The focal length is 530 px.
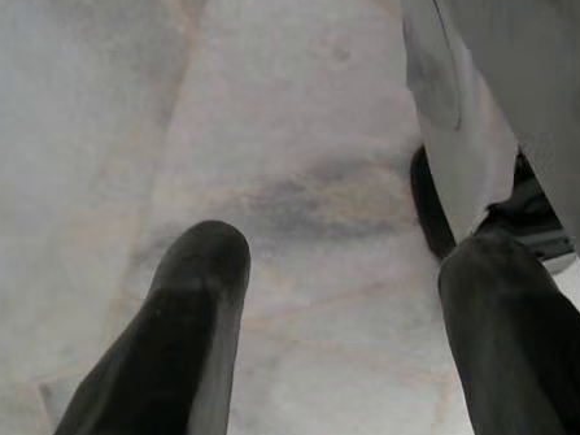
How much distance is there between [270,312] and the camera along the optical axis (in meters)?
0.495

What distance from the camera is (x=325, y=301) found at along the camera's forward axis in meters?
0.490

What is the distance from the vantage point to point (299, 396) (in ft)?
1.628

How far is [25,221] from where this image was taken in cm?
51.3

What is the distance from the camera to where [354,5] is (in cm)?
47.6

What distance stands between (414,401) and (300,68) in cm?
32.7

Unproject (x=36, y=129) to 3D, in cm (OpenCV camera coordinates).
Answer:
(-23.7, -8.2, 50.6)

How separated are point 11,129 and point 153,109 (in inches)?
5.46

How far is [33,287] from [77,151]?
5.47 inches

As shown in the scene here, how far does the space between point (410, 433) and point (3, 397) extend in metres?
0.399

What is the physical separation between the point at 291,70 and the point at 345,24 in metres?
0.064

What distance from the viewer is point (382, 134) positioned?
1.574ft

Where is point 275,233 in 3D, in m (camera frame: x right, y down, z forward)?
(-0.012, 0.015, 0.492)

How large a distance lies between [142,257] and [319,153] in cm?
19.4

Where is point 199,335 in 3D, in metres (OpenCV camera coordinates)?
(-0.012, 0.015, 0.068)

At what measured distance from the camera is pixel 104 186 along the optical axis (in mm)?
504

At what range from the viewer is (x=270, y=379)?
19.60 inches

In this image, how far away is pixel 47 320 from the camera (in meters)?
0.517
